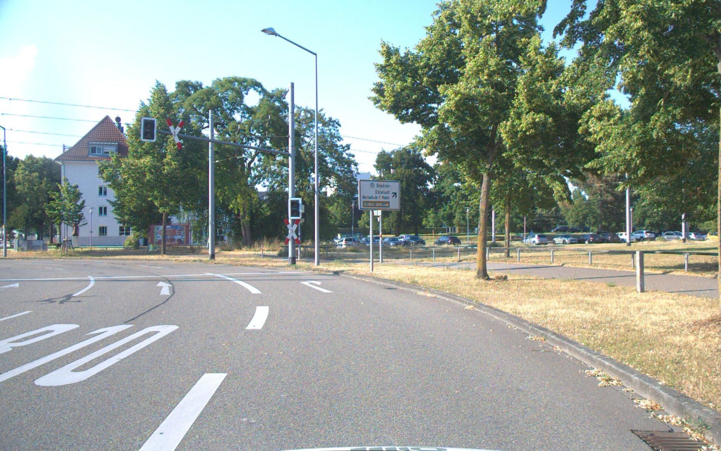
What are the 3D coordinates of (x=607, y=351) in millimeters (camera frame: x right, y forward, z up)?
(2850, 7170, -1467)

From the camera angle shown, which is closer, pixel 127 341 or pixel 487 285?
pixel 127 341

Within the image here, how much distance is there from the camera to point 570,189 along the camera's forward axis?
16986 mm

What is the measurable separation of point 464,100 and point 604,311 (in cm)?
743

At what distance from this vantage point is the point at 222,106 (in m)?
45.9

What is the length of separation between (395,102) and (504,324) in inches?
363

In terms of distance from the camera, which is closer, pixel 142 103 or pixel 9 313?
pixel 9 313

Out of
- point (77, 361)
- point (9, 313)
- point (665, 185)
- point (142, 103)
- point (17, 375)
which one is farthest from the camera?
point (142, 103)

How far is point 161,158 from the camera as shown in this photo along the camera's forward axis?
40361 millimetres

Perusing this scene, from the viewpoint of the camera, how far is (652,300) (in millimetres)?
12655

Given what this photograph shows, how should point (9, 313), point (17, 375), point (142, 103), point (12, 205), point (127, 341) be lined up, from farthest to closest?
point (12, 205)
point (142, 103)
point (9, 313)
point (127, 341)
point (17, 375)

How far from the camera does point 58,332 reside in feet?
31.1

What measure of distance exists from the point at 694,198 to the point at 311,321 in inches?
580

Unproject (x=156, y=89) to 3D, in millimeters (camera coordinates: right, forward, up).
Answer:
(-14421, 41722, 8666)

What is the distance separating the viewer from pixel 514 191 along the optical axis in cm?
3026

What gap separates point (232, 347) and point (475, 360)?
3.22m

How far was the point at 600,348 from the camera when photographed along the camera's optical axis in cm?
738

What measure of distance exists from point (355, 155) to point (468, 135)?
134 feet

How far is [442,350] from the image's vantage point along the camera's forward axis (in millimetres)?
7933

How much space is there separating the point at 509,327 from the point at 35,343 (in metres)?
7.13

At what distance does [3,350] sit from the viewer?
25.8 feet

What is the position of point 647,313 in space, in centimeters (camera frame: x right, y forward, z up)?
(504, 1084, -156)

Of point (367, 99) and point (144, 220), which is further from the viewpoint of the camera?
point (144, 220)
